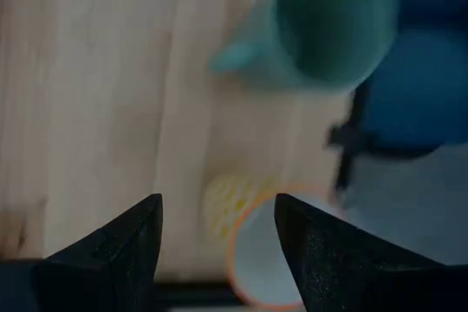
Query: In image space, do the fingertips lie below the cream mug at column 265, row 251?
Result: No.
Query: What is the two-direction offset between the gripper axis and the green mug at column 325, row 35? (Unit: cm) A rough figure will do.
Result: It's 9 centimeters right and 7 centimeters up.
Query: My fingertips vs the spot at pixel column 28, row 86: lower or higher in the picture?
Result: In the picture, the fingertips appear lower than the spot at pixel column 28, row 86.
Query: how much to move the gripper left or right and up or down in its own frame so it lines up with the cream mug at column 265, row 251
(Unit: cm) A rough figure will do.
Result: Move 4 centimeters right and 7 centimeters down.
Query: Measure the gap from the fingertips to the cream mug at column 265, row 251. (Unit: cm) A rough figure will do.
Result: About 10 centimeters.
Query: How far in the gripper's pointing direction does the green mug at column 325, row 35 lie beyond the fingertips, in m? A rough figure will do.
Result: Approx. 0.14 meters.
